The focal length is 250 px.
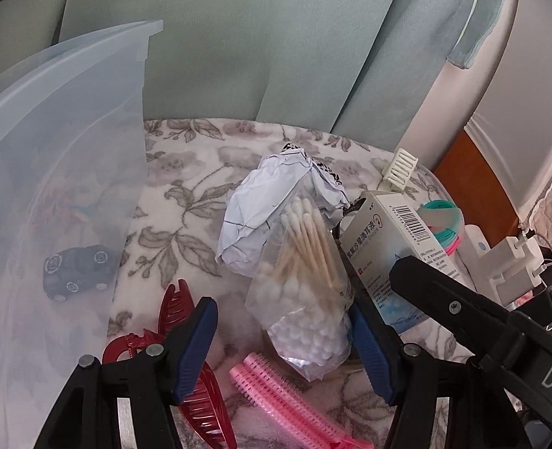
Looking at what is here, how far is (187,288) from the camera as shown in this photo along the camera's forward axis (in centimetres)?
16.6

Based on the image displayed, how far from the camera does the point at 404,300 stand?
106mm

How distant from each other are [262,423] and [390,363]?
111mm

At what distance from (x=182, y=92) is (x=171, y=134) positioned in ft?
0.19

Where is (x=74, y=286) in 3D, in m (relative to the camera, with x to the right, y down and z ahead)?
(-0.116, 0.034, 0.103)

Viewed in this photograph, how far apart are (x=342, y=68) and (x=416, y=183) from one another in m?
0.20

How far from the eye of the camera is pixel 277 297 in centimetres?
10.7

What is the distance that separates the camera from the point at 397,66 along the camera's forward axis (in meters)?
0.24

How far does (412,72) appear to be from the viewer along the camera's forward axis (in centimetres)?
24.7

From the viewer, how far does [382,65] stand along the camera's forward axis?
24.1 centimetres

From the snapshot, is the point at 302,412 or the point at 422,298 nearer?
the point at 422,298

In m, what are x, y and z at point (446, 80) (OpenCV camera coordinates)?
(0.273, -0.237, 0.274)

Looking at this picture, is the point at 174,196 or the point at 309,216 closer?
the point at 309,216

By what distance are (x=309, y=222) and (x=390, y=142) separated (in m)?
0.33

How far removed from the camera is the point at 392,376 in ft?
0.20

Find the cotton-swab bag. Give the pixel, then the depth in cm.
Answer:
[306, 283], 10.7 cm

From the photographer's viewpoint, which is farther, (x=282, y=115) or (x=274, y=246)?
(x=282, y=115)

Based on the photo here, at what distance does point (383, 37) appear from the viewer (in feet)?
0.69
